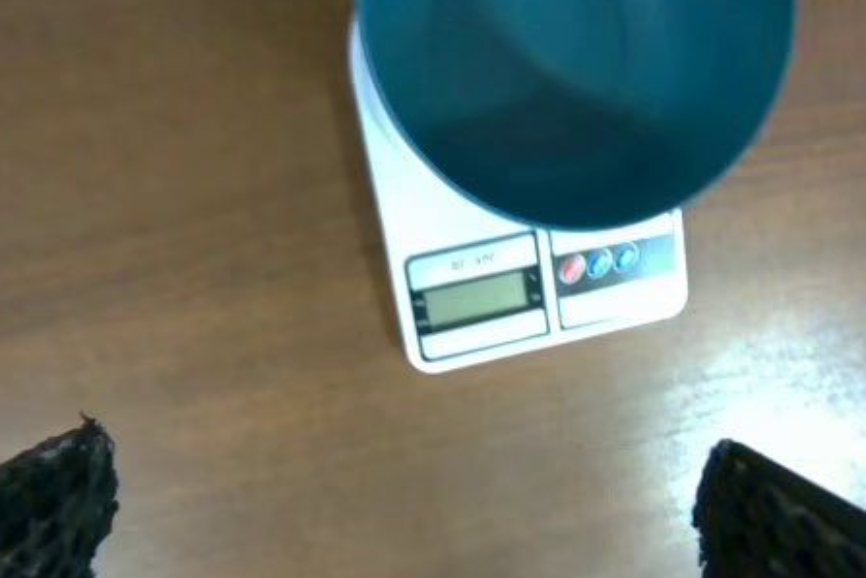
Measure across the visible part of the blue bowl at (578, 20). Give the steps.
Real span ≈ 16.3 cm
Opposite edges: (371, 64), (785, 64)
Apparent span = 785 − 371 = 414 px
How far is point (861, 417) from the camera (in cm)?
37.4
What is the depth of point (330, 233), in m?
0.322
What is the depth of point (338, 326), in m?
0.326
